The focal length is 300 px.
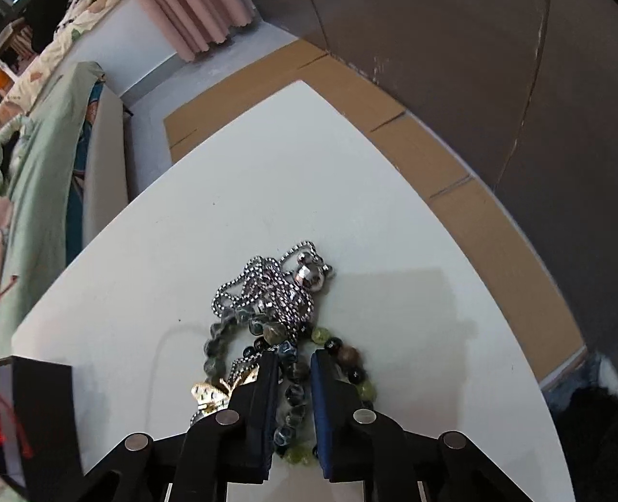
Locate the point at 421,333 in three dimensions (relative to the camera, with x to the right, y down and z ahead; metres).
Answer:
(0.047, 0.033, 0.114)

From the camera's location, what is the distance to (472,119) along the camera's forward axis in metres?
0.491

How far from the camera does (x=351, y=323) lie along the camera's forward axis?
125mm

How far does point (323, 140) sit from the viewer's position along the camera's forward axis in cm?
16.6

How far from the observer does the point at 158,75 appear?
1.222 m

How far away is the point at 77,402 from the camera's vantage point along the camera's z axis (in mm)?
155

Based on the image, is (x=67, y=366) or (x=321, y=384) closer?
(x=321, y=384)

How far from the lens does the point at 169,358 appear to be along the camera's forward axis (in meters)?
0.146

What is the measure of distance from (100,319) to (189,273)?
9.0 cm

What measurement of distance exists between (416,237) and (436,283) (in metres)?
0.023

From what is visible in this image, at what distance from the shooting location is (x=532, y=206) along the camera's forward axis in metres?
0.446

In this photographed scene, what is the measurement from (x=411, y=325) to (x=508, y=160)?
524mm

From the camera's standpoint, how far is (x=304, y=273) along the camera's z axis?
0.131m

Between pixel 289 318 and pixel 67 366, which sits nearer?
pixel 289 318

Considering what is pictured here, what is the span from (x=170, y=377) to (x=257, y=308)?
0.222 feet

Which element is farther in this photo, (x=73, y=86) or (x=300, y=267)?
(x=73, y=86)

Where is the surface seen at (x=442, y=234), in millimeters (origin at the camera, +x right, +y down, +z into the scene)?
(61, -9, 125)

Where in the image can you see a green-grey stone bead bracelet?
[292, 393]
